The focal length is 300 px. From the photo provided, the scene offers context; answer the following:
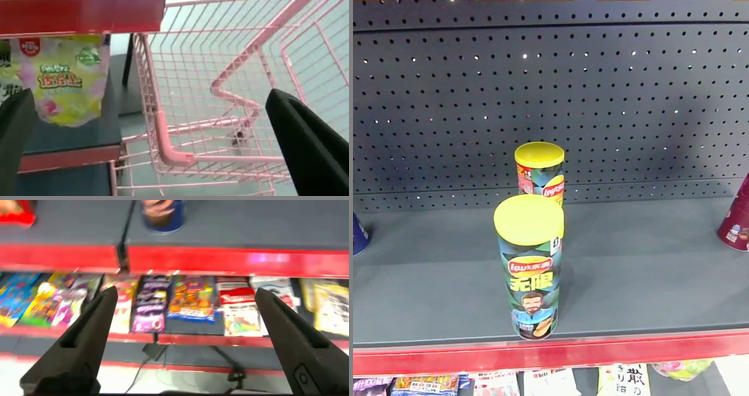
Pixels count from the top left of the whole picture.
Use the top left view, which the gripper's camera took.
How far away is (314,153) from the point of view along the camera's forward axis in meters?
0.099

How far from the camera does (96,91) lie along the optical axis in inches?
21.69

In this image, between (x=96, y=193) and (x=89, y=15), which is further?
(x=96, y=193)

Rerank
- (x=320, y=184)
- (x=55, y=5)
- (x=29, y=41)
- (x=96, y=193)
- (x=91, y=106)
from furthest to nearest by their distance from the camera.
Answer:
(x=96, y=193) > (x=91, y=106) > (x=29, y=41) > (x=55, y=5) > (x=320, y=184)

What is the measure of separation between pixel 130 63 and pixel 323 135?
1153 millimetres

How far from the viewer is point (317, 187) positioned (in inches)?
3.83

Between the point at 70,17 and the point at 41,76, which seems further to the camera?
the point at 41,76

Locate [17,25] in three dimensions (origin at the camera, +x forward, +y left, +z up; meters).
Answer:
(0.252, 0.139, 0.065)

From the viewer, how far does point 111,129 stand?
639 millimetres

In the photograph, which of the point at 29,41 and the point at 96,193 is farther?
the point at 96,193

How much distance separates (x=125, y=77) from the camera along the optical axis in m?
1.227

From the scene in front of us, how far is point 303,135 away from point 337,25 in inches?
77.87

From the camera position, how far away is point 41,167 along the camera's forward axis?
592mm

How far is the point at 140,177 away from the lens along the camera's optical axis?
1.088m

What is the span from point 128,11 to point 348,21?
1.944 meters

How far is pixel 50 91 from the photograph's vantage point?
1.745 feet

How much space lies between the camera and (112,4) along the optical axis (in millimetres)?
272

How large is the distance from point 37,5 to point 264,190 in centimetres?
116.8

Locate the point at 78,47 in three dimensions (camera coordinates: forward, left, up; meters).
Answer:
(0.496, 0.162, 0.085)

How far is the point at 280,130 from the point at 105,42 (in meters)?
0.437

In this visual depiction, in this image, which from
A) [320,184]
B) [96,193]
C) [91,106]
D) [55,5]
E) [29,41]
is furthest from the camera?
[96,193]

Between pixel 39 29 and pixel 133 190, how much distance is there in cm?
84.6

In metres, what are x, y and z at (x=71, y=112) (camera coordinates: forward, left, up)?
(0.578, 0.205, -0.028)
